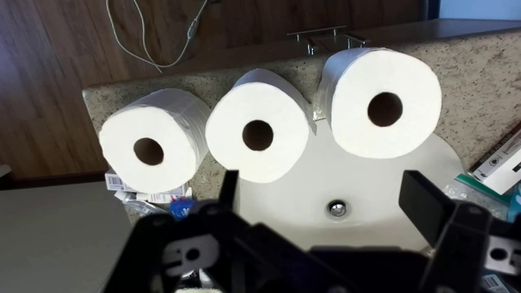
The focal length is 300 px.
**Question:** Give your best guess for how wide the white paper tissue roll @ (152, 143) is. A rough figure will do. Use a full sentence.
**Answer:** The real-world width of the white paper tissue roll @ (152, 143) is close to 17 cm.

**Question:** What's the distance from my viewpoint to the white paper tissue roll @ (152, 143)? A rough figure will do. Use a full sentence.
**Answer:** The white paper tissue roll @ (152, 143) has a depth from the camera of 43 cm.

